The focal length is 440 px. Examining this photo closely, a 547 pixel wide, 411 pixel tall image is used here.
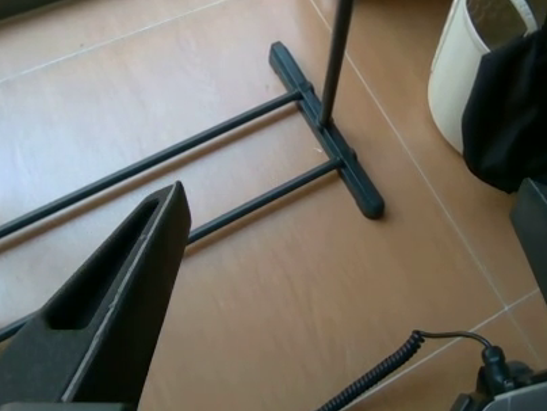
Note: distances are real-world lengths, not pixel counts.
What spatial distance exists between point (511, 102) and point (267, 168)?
0.443 m

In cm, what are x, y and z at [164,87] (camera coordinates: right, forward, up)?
(-21.3, 91.1, 23.3)

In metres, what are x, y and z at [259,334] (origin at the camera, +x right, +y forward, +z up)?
(-0.022, 0.753, -0.218)

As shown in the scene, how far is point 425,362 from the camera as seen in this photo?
0.723 m

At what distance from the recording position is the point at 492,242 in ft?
2.573

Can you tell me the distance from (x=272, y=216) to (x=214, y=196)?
0.115m

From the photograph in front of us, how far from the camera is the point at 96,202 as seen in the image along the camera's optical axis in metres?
0.841

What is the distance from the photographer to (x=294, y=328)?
75.3cm

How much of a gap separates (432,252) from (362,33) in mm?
493

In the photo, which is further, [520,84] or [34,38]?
[34,38]

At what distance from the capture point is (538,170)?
0.610 m

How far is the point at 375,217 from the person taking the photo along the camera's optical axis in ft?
2.640

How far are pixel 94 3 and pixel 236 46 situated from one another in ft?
1.027

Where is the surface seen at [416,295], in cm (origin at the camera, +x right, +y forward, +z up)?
(25.4, 75.9, -15.9)

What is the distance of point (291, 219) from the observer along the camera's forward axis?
2.672 ft

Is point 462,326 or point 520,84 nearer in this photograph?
point 520,84

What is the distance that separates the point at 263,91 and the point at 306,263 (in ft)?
1.181

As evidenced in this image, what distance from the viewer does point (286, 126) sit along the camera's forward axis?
877mm

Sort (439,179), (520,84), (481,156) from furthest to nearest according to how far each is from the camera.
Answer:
1. (439,179)
2. (481,156)
3. (520,84)

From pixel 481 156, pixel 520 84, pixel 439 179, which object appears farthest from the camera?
pixel 439 179

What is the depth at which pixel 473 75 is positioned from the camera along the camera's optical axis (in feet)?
2.072

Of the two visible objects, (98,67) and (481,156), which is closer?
(481,156)

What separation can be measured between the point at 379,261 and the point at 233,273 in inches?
10.28
